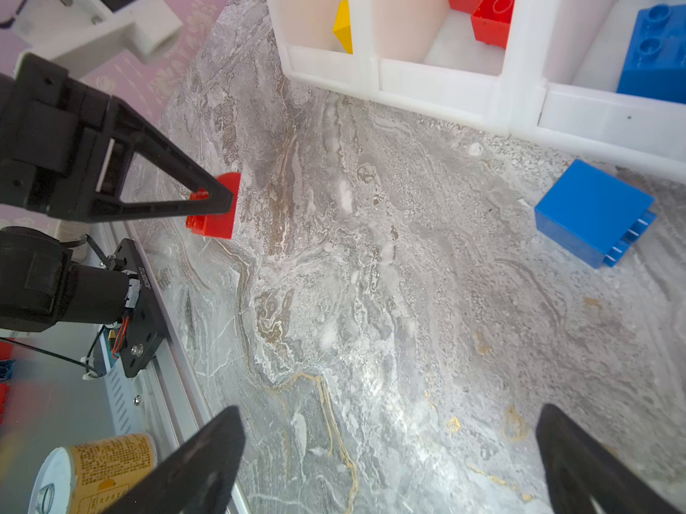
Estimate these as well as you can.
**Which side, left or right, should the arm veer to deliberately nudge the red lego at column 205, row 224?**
left

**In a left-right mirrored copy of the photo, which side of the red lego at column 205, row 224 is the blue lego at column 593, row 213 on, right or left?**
left

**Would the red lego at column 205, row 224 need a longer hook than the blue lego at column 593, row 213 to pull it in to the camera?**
yes

